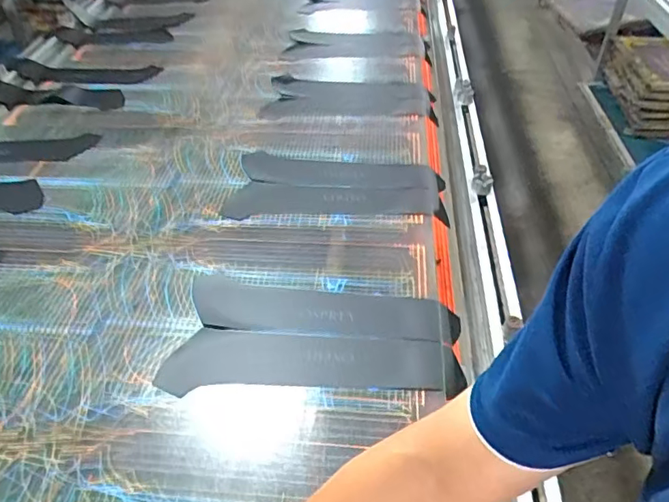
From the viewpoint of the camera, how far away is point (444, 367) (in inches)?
31.35

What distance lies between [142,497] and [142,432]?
0.093m

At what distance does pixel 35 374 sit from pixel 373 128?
849mm

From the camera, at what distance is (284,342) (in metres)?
0.823

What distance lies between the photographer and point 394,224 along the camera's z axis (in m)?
1.000

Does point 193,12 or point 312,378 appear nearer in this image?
point 312,378

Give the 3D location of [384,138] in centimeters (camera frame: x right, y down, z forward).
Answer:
(11.4, -25.7, 119.8)

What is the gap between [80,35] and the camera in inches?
89.41

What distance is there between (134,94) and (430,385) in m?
1.298

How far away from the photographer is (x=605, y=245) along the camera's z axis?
259 mm

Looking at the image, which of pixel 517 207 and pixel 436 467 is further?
pixel 517 207

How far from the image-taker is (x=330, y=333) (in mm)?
833

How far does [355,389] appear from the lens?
0.760 meters

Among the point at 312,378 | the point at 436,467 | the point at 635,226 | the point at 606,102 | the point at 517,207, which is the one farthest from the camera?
the point at 606,102

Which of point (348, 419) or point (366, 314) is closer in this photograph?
point (348, 419)

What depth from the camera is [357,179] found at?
1110 millimetres

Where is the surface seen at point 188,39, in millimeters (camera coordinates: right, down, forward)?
(-599, -867, 2157)

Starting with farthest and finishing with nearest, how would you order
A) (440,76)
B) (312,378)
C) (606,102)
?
(606,102) → (440,76) → (312,378)

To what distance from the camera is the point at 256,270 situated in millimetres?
941

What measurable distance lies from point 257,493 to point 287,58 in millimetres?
1326

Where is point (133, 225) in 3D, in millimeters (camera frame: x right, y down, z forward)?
(-416, -53, 1091)

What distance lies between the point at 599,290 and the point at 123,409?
68.5cm

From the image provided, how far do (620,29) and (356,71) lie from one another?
60.26 inches
